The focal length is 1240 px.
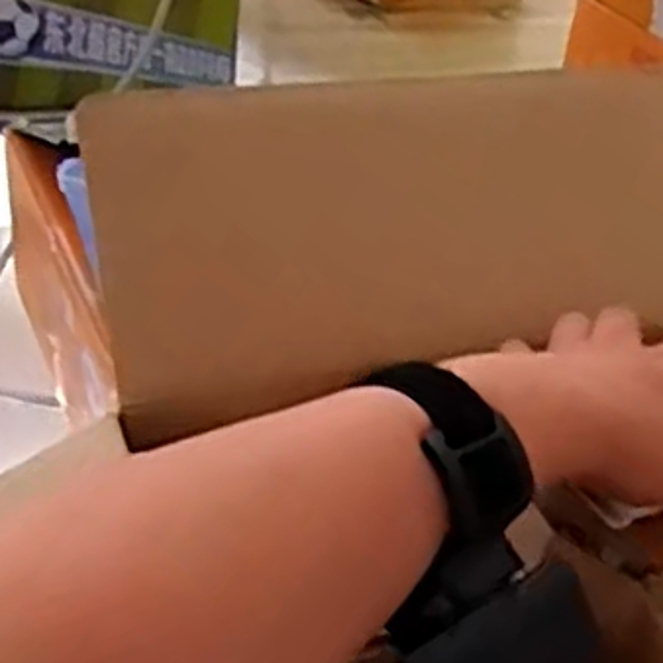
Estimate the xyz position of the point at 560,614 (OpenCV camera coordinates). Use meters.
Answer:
(0.070, 0.087, 0.382)

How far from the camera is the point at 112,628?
0.939 feet

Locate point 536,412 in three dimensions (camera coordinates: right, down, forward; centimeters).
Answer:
(6.5, 2.6, 39.1)

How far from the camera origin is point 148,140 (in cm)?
52.8

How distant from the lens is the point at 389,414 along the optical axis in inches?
14.15

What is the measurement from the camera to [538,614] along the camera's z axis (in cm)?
37.9

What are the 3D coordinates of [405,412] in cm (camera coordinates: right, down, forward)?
(2.2, 2.4, 36.3)

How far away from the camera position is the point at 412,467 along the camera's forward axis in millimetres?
356

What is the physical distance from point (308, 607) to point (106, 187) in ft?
0.84

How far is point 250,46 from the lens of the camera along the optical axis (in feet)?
3.98

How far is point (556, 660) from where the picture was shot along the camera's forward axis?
38.8 cm

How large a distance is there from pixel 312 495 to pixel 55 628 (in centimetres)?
8.4

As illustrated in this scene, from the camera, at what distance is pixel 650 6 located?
0.99 meters

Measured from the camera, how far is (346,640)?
343mm
